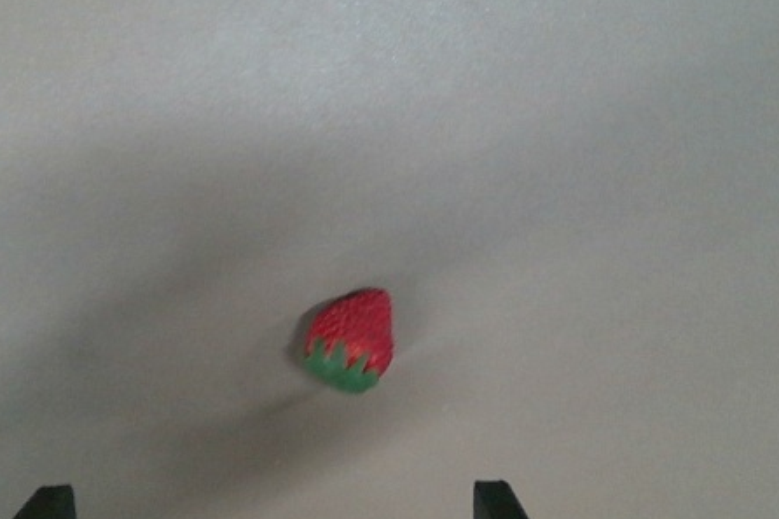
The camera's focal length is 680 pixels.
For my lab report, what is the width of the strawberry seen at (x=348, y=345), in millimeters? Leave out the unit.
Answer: 31
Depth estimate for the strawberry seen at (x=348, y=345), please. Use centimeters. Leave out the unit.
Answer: 23.6
